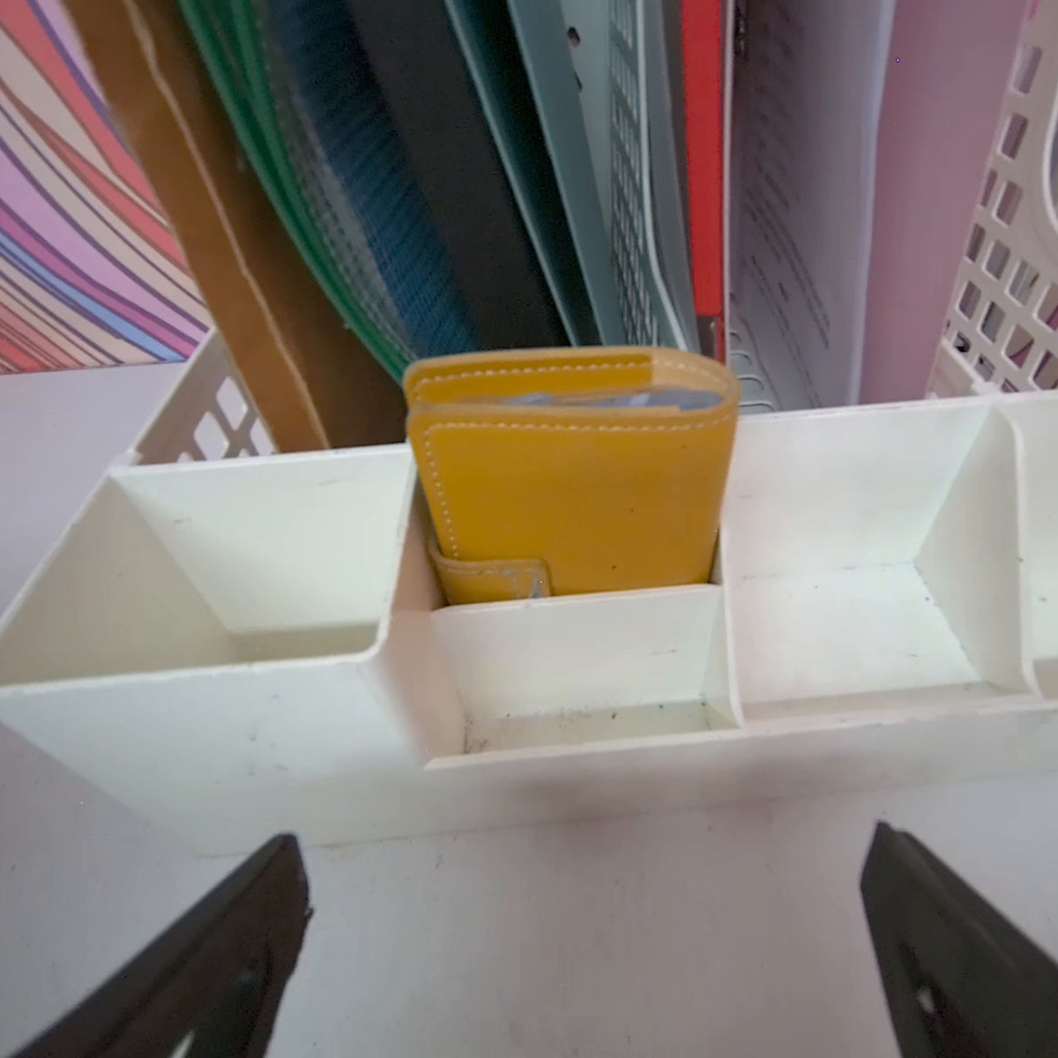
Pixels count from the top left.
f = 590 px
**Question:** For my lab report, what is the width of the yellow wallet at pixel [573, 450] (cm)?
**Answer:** 7.1 cm

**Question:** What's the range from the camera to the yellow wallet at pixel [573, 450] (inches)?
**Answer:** 5.2 in

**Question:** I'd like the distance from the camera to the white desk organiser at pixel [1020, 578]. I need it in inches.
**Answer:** 6.8 in

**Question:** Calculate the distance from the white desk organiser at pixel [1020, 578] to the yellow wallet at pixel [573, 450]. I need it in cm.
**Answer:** 13.9 cm

